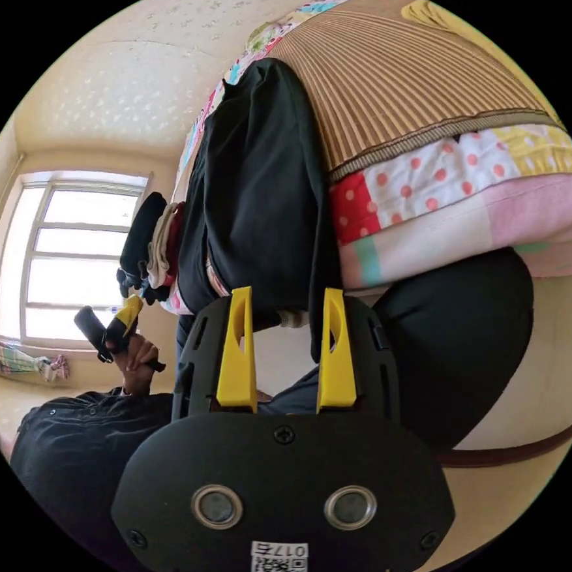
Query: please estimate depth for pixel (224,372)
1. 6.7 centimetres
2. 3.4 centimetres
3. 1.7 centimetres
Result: 1
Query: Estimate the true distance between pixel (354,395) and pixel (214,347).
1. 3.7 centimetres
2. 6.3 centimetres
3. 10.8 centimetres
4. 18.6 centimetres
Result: 2
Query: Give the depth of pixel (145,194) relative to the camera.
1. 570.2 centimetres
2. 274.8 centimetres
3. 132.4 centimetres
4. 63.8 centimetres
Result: 3
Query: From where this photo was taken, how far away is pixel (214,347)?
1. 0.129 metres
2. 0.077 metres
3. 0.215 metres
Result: 2
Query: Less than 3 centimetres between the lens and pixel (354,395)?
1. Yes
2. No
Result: 2
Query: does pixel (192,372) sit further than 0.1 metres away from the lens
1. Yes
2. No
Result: 2
